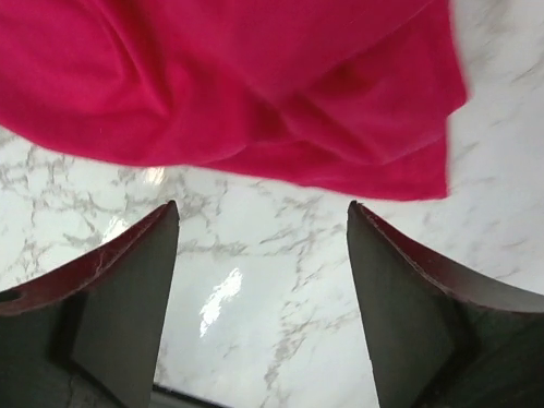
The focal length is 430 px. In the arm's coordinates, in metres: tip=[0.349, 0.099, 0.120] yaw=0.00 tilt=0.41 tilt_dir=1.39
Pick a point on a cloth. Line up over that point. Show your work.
Cloth: at (258, 34)
Going straight down, the gripper lands at: (250, 128)
Error right in the picture ≈ 0.005 m
Error up in the picture ≈ 0.047 m
Picture right, in the arm's axes = (cos(yaw), sin(yaw)) = (cos(0.00), sin(0.00)) = (1.000, 0.000)
Picture up, in the arm's axes = (-sin(yaw), cos(yaw)) = (0.000, 1.000)
Move = error right × picture right + error up × picture up = 0.005 × (1.000, 0.000) + 0.047 × (0.000, 1.000) = (0.005, 0.047) m
New position = tip + move = (0.349, 0.099) + (0.005, 0.047) = (0.354, 0.146) m
Distance to move = √(0.005² + 0.047²) = 0.047 m
Already lined up (within 0.02 m)? 0.047 ≥ 0.02, so no
